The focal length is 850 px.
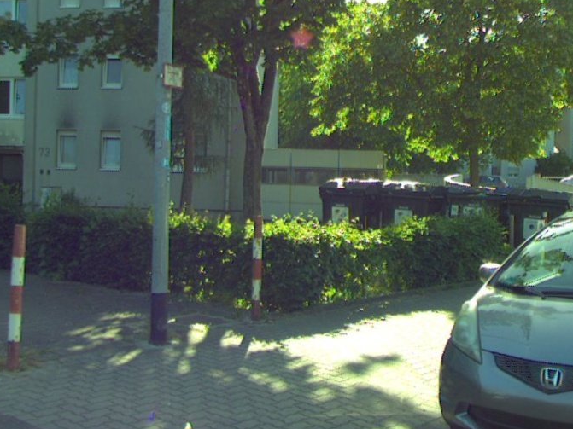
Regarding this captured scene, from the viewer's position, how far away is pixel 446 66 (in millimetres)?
24827

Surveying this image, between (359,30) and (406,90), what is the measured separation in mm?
2022

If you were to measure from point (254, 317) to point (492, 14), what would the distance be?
17205 millimetres

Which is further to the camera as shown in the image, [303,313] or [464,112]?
[464,112]

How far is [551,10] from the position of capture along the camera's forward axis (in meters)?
21.8

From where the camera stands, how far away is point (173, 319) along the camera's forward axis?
27.9 ft

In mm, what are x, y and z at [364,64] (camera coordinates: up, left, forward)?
(3770, -1993, 22271)

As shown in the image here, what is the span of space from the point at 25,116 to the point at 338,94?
1156 centimetres

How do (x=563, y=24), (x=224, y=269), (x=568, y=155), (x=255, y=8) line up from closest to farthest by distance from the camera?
(x=224, y=269) < (x=255, y=8) < (x=563, y=24) < (x=568, y=155)

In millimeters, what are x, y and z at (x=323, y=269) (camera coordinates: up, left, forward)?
(-619, -417, 9998)

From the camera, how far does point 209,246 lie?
10146 millimetres

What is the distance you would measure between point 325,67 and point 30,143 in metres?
10.7

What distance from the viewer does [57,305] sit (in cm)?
923

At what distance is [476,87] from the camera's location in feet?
72.2

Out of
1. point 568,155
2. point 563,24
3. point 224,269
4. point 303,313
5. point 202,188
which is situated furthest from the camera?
point 568,155

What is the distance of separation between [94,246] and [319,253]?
3256 millimetres

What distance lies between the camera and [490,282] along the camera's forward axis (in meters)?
5.59

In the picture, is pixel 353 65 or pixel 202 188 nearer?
pixel 353 65

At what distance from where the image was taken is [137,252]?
1088 centimetres

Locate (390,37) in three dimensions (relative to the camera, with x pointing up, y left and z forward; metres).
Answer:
(4.44, -2.69, 22.29)

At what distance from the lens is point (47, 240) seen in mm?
12020

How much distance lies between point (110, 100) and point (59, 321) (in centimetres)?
2039

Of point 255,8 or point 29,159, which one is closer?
point 255,8
